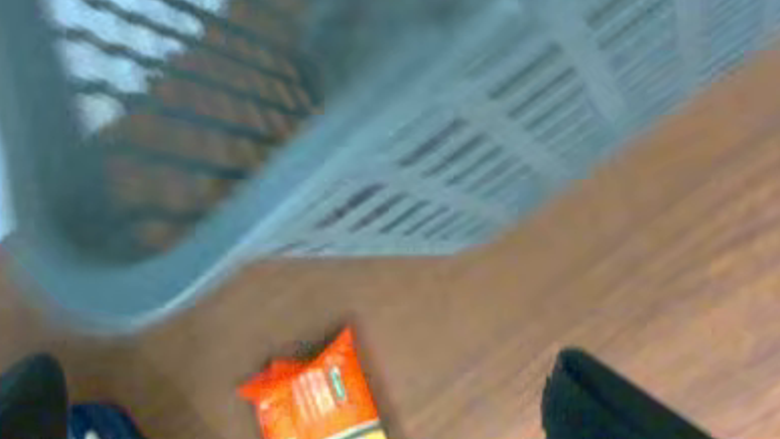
Forward distance along the gripper's axis, fingertips to the long orange-topped pasta packet? Give it in centimetres. Reply in plain English. Around 23.7 centimeters forward.
Left of the end effector or right of it, where's the basket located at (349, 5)? Reply in plain English. Right, as far as I can tell.
How far is the basket in front of your fingers, counting only the direction they point? Give it in centimetres. Reply in plain English. Around 40.6 centimeters to go.
need to line the fingers up with the long orange-topped pasta packet, which way, left or right? Reply in plain English. My answer: left.
Hand frame: the long orange-topped pasta packet's up/down offset from the tool axis? Give it in centimetres. Reply in plain English. Around 25.0 centimeters down, I think.
